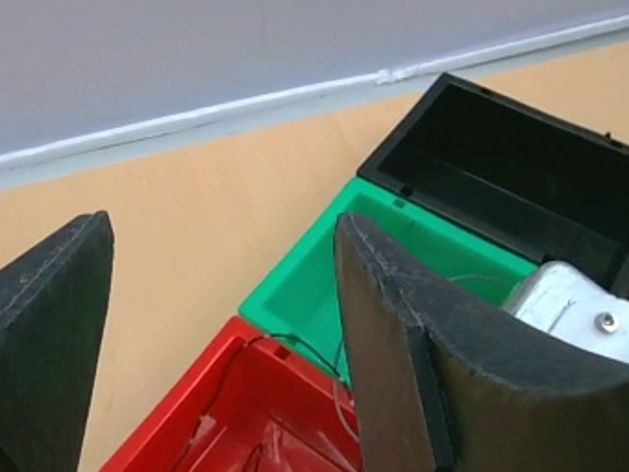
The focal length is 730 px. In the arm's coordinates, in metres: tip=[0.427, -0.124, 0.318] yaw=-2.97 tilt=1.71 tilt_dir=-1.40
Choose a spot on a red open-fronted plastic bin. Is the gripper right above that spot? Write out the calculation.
Red open-fronted plastic bin: at (246, 437)
Spot straight below the gripper: below the picture
Gap right in the picture ≈ -0.009 m
Gap up in the picture ≈ 0.092 m
Picture right, in the arm's axes = (cos(yaw), sin(yaw)) = (cos(-2.97), sin(-2.97)) = (-0.985, -0.171)
Picture up, in the arm's axes = (-sin(yaw), cos(yaw)) = (0.171, -0.985)
Move = gap right × picture right + gap up × picture up = -0.009 × (-0.985, -0.171) + 0.092 × (0.171, -0.985) = (0.025, -0.089) m
Goal = tip + move = (0.427, -0.124) + (0.025, -0.089) = (0.452, -0.213) m
Length of the move = √(0.025² + (-0.089)²) = 0.092 m
Lined up (within 0.02 m)? 0.092 ≥ 0.02, so no
